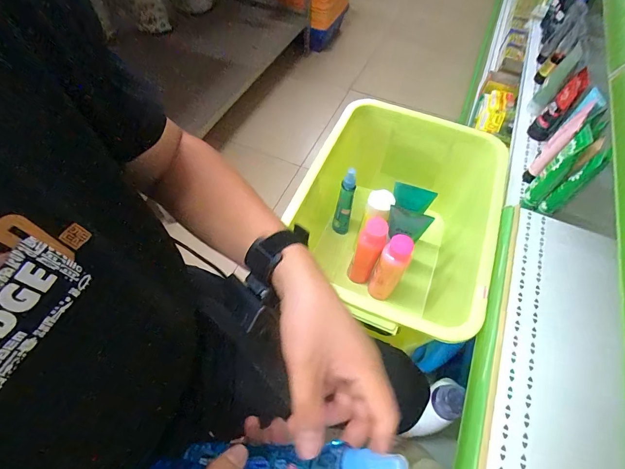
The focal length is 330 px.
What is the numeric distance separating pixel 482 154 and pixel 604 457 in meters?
0.605

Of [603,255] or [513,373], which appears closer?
[513,373]

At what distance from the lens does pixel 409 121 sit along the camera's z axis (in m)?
0.801

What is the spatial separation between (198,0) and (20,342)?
6.023 feet

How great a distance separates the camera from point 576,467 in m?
0.413

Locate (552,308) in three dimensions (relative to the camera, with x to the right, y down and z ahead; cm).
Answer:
(37.8, 11.7, 52.3)

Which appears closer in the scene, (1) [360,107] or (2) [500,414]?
(2) [500,414]

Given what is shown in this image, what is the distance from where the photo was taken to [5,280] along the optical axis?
7.37 inches

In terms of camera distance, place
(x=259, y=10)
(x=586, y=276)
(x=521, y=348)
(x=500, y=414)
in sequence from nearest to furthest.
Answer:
(x=500, y=414) → (x=521, y=348) → (x=586, y=276) → (x=259, y=10)

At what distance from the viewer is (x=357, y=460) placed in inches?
10.11

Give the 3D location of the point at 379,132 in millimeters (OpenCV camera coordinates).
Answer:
(173, -265, 861)

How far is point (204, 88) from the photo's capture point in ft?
5.750

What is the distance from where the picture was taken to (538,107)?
80.9 centimetres

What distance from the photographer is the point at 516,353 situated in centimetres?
48.4

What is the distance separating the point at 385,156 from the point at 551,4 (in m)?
0.715

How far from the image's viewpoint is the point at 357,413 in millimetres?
296

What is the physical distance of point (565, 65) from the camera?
2.519ft

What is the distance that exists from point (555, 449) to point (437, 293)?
44.1cm

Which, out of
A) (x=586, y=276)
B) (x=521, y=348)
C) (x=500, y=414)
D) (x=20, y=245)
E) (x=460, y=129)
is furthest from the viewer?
(x=460, y=129)

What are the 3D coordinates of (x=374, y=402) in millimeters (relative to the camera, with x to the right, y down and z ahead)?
(51, 136, 270)

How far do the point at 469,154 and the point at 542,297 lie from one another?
1.330ft

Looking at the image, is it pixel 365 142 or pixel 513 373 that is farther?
pixel 365 142

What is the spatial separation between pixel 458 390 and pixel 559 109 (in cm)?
61.9
